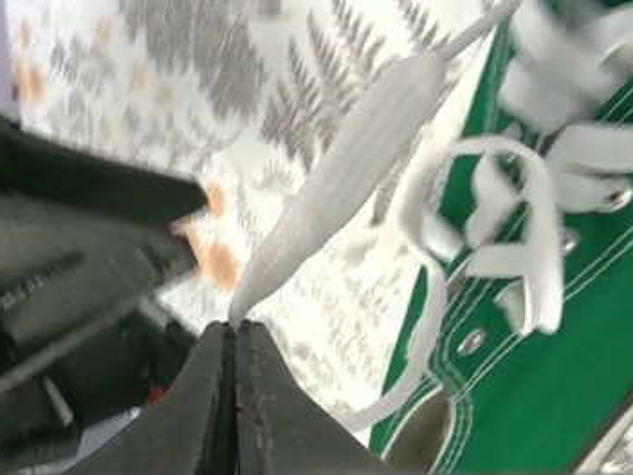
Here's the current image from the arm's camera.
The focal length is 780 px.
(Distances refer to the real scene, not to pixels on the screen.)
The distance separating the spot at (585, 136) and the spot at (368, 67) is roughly 13.3 cm.
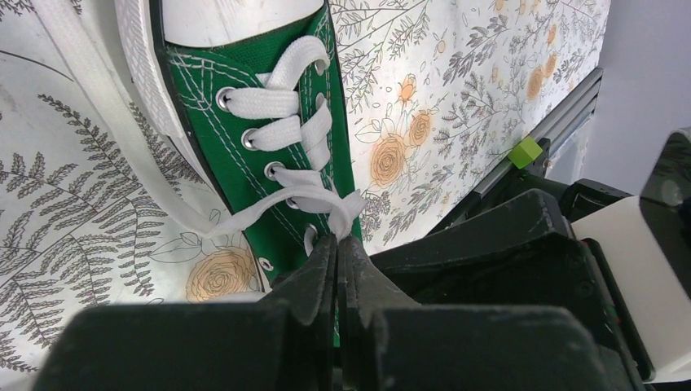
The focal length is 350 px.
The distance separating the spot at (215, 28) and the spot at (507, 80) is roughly 33.1 cm.
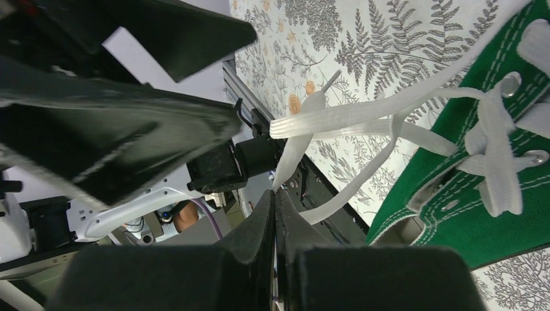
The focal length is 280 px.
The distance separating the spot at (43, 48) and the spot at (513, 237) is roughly 25.8 cm.
